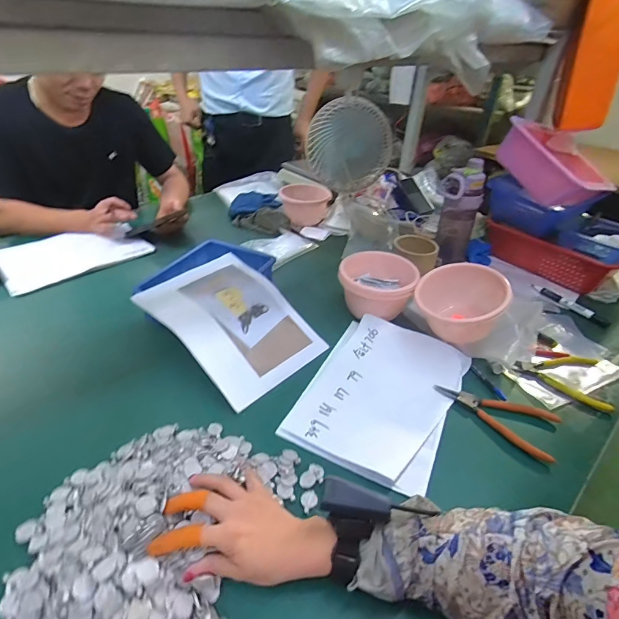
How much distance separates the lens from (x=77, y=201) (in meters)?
1.075

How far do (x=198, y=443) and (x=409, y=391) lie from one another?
1.097 feet

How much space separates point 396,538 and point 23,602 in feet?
1.177

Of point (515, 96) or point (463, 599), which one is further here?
point (515, 96)

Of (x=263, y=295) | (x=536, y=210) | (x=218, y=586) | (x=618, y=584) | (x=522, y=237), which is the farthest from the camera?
(x=522, y=237)

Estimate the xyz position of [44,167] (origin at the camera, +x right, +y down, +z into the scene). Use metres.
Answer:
(-0.716, -0.383, 1.003)

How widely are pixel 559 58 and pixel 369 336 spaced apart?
2.352 feet

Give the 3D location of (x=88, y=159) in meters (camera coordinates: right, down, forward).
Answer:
(-0.633, -0.428, 1.062)

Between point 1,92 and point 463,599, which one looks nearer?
point 463,599

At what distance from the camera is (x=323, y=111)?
91.9 centimetres

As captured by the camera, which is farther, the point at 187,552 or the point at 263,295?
the point at 263,295

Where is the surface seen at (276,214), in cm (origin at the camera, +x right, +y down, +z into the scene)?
(-9.5, -27.4, 107.5)

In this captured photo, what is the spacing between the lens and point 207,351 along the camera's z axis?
578mm

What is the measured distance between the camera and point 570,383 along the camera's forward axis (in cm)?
63.4

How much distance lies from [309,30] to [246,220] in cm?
76.4

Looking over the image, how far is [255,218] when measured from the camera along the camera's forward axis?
3.531 feet

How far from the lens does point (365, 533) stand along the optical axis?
0.362 meters

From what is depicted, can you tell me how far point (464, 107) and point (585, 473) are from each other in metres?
2.260

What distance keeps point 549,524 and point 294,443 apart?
296 millimetres

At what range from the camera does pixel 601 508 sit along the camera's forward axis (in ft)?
4.101

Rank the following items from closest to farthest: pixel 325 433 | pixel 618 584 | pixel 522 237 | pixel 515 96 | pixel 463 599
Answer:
pixel 618 584 → pixel 463 599 → pixel 325 433 → pixel 522 237 → pixel 515 96

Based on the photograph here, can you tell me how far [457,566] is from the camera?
0.340 metres

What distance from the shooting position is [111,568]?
355 millimetres
